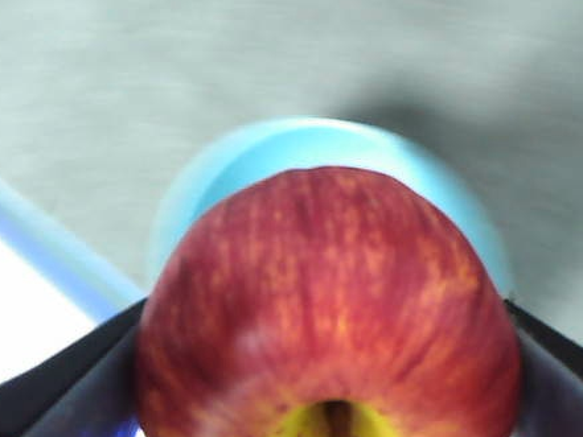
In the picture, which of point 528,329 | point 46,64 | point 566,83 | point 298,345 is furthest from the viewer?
point 46,64

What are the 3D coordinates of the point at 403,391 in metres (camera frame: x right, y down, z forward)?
(0.017, 0.026, 0.090)

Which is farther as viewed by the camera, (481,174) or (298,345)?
(481,174)

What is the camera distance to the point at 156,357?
0.319 ft

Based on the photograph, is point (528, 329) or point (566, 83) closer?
point (528, 329)

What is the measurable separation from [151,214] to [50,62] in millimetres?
94

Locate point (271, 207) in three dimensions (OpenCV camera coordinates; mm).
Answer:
(-3, -2, 97)

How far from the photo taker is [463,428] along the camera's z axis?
0.09m

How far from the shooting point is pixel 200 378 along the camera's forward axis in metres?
0.09

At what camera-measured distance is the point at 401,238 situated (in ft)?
0.30

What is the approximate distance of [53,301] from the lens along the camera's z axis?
0.32 m

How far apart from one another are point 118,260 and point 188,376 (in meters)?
0.22

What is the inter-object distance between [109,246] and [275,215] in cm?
22.7

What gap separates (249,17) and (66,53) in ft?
0.33

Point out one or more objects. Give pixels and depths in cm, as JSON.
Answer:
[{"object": "apple", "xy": [329, 345], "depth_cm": 8.7}, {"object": "bowl", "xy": [332, 153], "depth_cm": 21.6}]

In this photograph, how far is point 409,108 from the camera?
0.24m

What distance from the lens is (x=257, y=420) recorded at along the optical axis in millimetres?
92

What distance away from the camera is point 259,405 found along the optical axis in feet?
0.30
